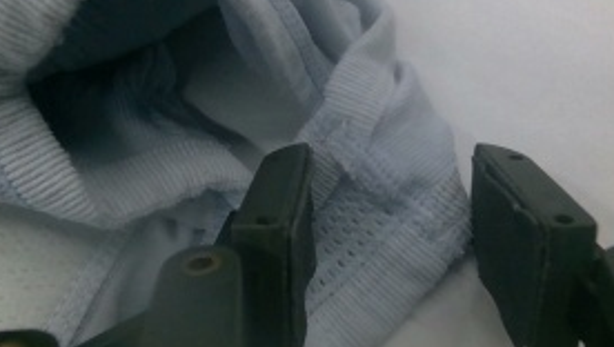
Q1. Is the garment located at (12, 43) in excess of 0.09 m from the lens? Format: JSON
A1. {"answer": false}

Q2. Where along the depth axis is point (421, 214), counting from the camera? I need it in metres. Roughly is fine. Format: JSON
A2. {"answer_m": 0.09}

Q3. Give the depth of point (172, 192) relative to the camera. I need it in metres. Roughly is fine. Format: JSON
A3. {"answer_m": 0.09}

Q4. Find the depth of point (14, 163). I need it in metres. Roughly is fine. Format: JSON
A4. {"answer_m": 0.07}

